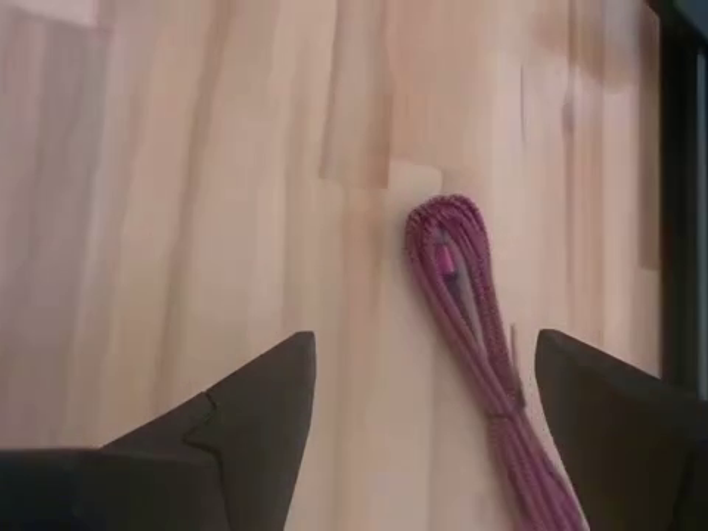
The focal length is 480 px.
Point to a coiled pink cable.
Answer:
[471,332]

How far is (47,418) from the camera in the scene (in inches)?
5.17

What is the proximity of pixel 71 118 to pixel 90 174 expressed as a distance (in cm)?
1.6

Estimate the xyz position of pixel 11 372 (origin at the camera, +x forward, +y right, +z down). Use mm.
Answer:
(129, -89, 28)

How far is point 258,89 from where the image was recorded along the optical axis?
0.160 meters

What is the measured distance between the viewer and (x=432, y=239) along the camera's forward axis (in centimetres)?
16.9

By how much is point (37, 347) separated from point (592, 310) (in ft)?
0.685

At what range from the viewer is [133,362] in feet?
0.459

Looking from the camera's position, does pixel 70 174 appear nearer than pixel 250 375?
No

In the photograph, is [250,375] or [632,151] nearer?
[250,375]

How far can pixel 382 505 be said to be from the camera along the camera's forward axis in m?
0.166

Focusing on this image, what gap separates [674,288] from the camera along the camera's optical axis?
0.744 feet

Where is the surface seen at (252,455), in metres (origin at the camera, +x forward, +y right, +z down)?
(0.068, -0.014, 0.027)

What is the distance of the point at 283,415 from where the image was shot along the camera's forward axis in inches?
3.17

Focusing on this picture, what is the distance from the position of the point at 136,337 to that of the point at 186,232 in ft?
0.110

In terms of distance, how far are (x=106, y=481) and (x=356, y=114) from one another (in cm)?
15.4

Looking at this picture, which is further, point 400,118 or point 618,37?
point 618,37

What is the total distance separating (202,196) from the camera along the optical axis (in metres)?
0.151
